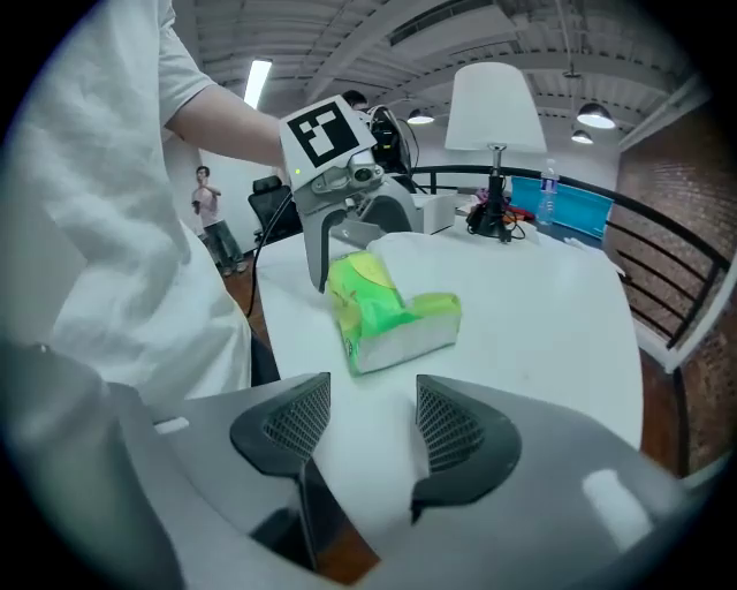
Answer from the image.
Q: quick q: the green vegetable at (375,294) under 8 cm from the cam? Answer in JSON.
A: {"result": null}
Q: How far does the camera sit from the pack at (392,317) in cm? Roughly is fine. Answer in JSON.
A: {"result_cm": 12}
